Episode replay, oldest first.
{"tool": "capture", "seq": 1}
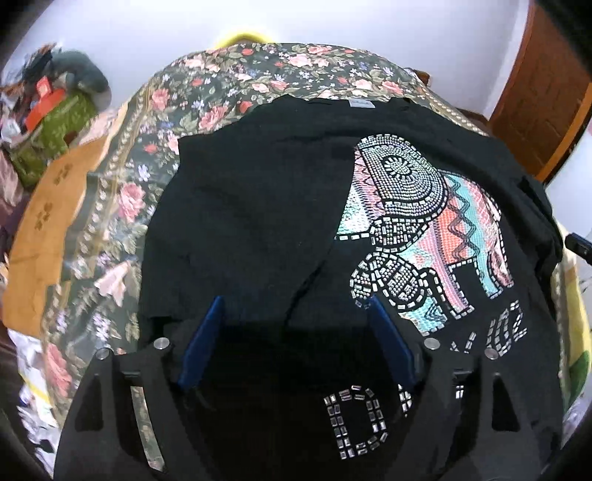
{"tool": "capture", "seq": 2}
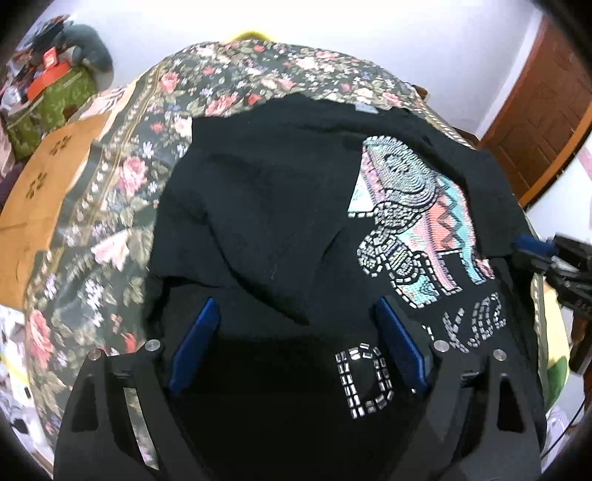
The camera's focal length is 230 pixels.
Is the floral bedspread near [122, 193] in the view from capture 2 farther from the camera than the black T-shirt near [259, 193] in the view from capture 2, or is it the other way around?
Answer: the floral bedspread
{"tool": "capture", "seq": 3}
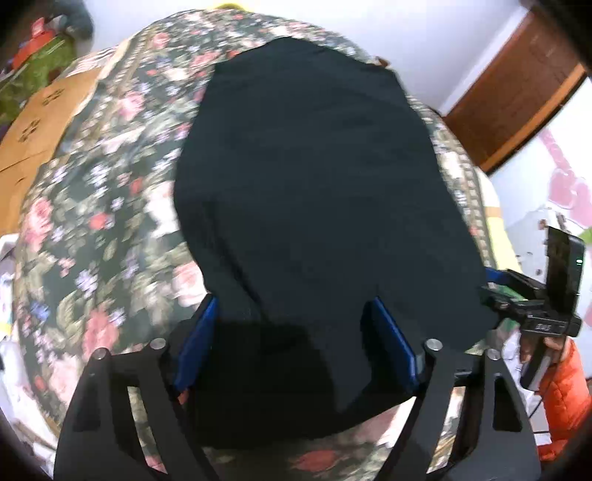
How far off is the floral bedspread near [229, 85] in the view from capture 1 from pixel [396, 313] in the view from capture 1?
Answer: approx. 45.9 cm
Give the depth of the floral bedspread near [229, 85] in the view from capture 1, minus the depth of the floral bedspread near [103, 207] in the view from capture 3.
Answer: 19.3 cm
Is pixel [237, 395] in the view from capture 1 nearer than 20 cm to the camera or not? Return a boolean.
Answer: true
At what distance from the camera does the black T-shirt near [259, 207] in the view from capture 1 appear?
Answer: approx. 13.7 cm
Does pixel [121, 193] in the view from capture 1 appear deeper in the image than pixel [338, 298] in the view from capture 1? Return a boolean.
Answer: true
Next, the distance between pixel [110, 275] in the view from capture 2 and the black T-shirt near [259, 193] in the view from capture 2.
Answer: approx. 14.3 cm
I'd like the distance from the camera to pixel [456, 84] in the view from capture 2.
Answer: approx. 113.3 cm
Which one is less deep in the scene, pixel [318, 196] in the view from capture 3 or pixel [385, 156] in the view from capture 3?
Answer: pixel [318, 196] in the view from capture 3
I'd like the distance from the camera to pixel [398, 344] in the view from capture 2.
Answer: approx. 7.4 cm
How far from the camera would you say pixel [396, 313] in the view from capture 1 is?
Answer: approx. 8.7 cm
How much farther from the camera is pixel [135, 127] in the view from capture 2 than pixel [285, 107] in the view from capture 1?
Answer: 7.1 cm
